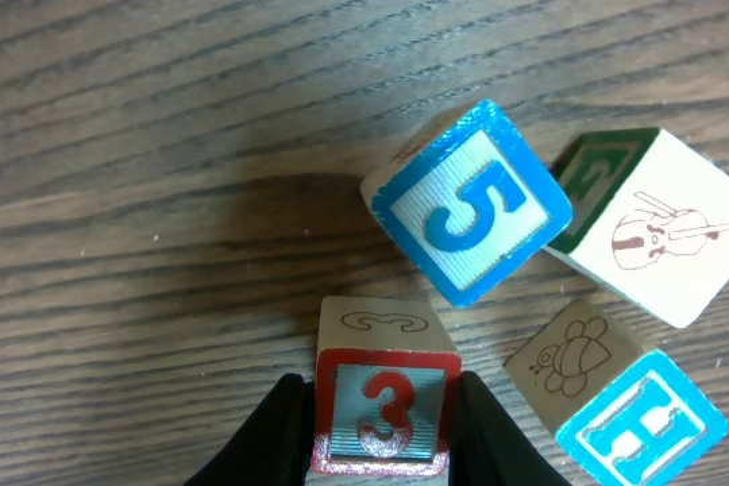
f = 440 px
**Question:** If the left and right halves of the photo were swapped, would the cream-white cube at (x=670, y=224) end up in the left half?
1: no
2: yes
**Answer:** 2

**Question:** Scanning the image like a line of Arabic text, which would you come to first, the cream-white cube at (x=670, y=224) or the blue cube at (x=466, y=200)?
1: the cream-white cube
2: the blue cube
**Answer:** 1

